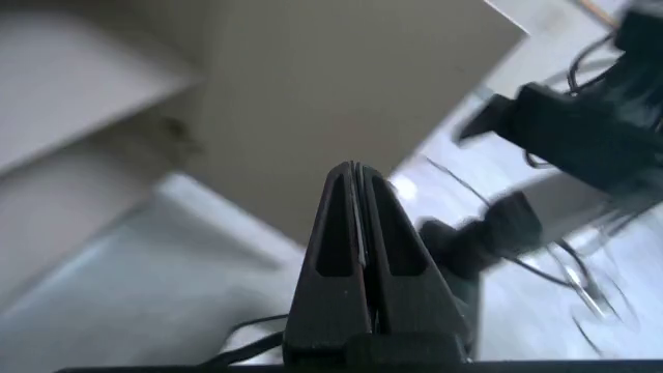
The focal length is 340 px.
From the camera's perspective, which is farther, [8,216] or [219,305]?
[219,305]

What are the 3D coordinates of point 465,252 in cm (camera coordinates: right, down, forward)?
(20.3, 9.4, 50.8)

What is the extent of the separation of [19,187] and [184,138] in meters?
0.295

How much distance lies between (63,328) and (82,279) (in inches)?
3.72

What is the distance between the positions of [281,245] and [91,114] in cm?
60.3

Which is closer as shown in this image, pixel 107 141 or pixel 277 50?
pixel 277 50

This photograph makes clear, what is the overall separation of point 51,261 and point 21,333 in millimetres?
143

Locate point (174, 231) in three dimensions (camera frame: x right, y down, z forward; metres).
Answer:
(-0.382, 0.102, 0.819)

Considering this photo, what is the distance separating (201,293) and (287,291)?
219 mm

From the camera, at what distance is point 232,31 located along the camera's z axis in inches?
20.49

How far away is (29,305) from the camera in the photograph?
613 mm

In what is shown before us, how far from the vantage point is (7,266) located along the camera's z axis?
542mm

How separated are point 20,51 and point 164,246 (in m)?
0.464

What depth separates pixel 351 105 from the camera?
549mm

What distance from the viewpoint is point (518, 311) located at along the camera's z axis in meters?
1.375

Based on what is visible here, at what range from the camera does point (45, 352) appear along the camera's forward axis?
0.593 meters

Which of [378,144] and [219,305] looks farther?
[219,305]

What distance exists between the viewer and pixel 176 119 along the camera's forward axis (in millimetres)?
685

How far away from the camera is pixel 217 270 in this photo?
2.723ft

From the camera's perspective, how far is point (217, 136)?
677 millimetres

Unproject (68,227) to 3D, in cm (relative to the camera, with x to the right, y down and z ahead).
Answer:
(-48.6, 7.0, 61.7)
